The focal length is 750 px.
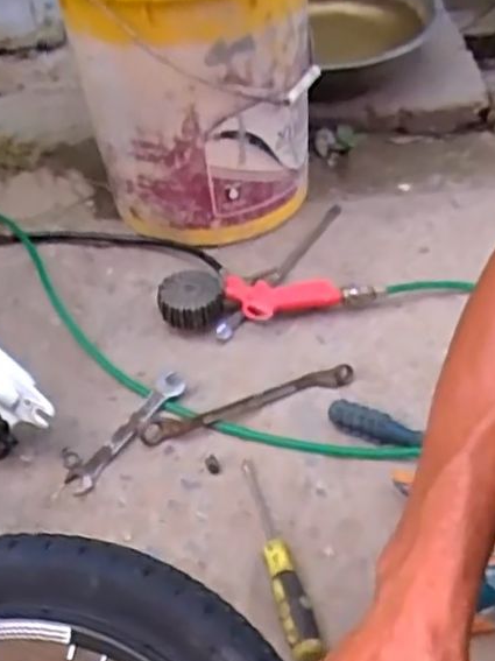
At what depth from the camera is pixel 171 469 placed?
0.735m

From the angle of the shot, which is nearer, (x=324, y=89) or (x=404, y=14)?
(x=324, y=89)

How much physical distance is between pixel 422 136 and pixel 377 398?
22.85 inches

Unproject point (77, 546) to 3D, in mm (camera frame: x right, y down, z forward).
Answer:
(-116, 148, 524)

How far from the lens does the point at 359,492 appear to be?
0.701 m

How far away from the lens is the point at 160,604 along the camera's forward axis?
0.496 m

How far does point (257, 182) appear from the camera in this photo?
0.927m

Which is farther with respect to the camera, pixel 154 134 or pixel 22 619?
pixel 154 134

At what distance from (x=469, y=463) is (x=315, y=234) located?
673 mm

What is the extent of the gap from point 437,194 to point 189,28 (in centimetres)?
43.2

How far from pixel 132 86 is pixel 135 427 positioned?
37.2 cm

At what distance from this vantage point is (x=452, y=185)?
1.033m

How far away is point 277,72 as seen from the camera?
85.8 cm

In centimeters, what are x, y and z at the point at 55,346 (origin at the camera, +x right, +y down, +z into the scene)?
(-21.9, 1.8, 86.6)

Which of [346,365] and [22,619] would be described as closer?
[22,619]

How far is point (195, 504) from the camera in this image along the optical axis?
28.02 inches

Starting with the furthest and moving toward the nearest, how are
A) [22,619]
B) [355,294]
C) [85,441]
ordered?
[355,294], [85,441], [22,619]

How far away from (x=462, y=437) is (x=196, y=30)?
568mm

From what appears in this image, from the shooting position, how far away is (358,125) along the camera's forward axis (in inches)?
47.14

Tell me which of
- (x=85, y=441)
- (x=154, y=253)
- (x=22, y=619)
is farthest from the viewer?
(x=154, y=253)

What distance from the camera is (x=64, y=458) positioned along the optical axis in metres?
0.760

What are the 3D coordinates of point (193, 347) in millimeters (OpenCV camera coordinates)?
(-60, 19, 843)

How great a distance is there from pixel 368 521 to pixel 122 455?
24.8 cm
